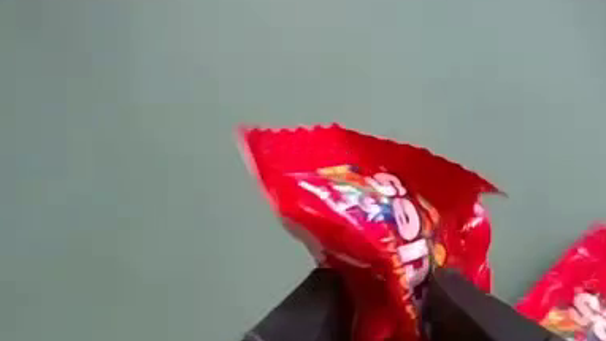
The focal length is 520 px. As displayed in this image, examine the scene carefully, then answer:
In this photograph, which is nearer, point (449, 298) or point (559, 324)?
point (449, 298)

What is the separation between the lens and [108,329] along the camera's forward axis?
0.201 meters

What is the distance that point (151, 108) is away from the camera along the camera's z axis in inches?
9.29

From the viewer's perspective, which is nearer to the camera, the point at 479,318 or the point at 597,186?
the point at 479,318

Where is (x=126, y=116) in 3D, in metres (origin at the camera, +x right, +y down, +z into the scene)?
(-0.077, -0.023, 0.237)

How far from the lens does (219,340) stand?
19.2 centimetres

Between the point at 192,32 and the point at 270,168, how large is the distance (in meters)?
0.168

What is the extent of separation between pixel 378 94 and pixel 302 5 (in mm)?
59

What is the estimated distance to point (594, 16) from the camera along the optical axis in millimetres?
216

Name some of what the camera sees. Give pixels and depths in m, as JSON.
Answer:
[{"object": "counter", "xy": [75, 164], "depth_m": 0.232}, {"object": "red packet", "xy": [386, 243], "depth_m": 0.092}]

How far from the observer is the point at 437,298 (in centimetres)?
9.3

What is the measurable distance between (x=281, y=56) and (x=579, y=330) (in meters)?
0.163

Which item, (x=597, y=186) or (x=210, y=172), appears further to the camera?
(x=210, y=172)

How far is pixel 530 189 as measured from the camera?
0.631ft

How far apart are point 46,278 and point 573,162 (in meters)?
0.215

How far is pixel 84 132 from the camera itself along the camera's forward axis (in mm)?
238

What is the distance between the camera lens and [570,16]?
21.8cm

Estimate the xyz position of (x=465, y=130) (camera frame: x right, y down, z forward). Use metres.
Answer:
(0.066, -0.016, 0.206)
